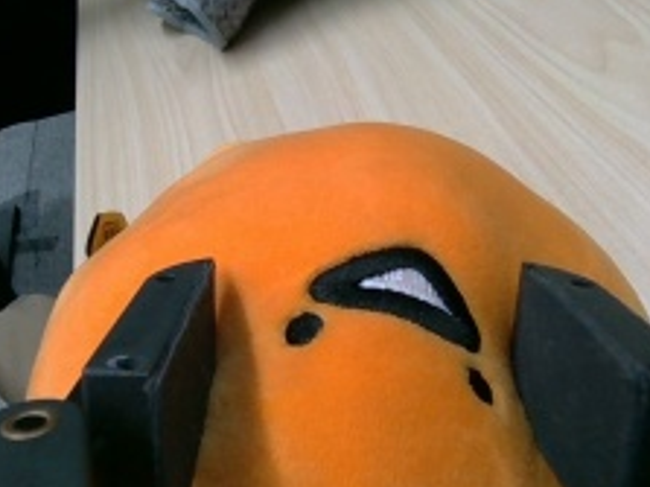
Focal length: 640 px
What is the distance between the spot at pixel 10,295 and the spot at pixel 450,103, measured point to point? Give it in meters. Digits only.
0.438
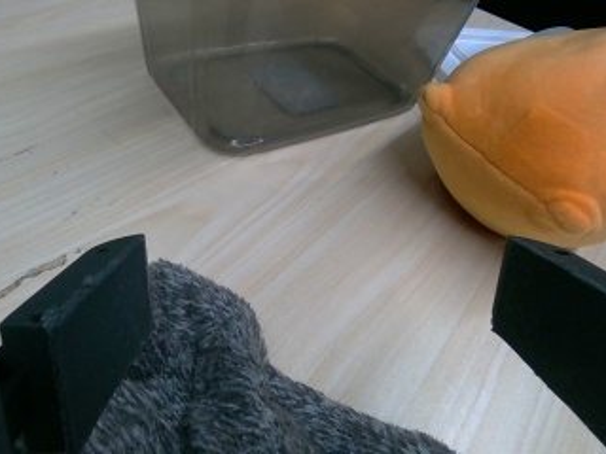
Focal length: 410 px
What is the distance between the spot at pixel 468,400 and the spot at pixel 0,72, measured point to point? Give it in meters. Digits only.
0.343
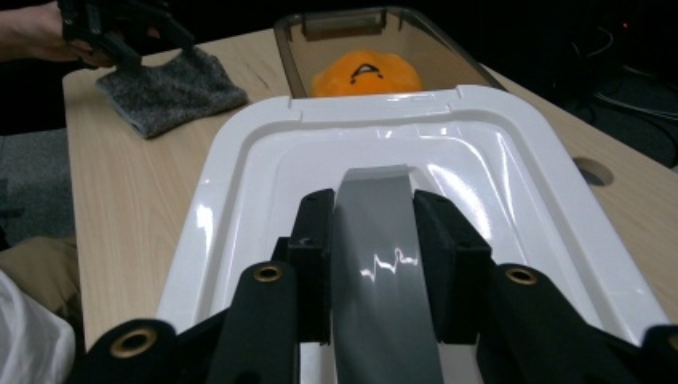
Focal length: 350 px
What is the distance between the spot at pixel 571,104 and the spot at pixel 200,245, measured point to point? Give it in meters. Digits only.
2.010
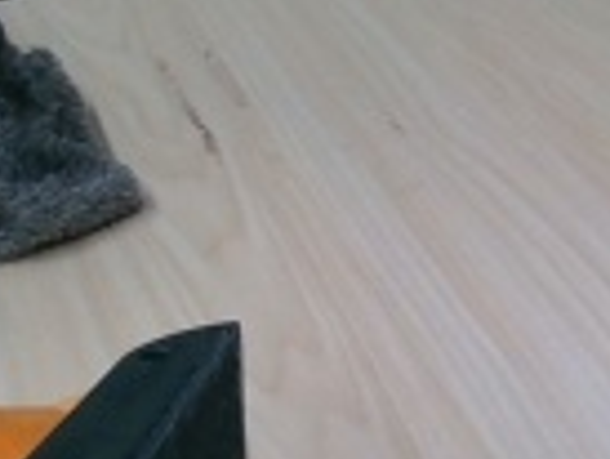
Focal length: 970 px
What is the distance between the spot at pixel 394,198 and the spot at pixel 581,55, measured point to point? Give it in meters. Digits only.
0.142
